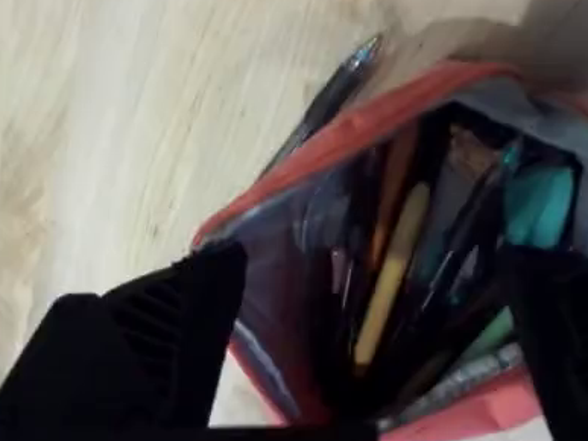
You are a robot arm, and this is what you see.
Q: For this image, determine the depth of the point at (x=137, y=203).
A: About 14.3 inches.
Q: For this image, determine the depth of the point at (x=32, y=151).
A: About 15.6 inches.
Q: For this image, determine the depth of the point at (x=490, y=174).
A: About 7.7 inches.
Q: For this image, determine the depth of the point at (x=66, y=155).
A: About 14.9 inches.
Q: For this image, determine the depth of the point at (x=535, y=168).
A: About 7.4 inches.
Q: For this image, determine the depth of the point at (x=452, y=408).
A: About 7.3 inches.
